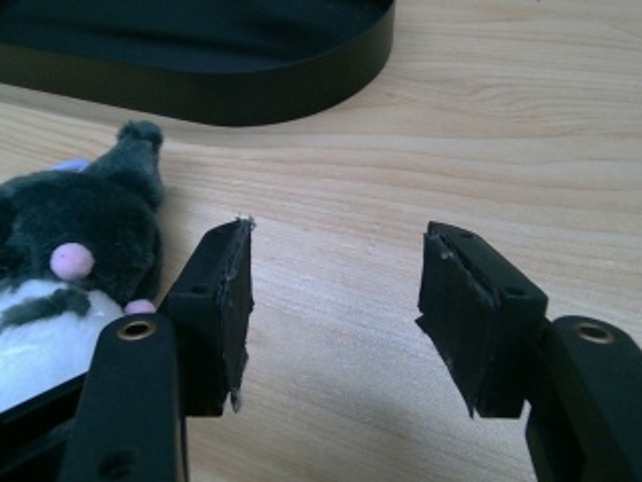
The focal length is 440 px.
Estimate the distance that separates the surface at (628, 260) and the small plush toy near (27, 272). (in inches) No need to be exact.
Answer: 8 inches.
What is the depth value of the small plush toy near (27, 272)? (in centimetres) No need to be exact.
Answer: 12 centimetres.
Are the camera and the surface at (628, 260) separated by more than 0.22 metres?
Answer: No.
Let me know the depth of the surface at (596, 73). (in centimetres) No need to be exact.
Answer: 22 centimetres.
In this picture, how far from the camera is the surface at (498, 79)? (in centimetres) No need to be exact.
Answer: 22 centimetres.
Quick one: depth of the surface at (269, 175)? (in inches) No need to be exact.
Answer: 8 inches.
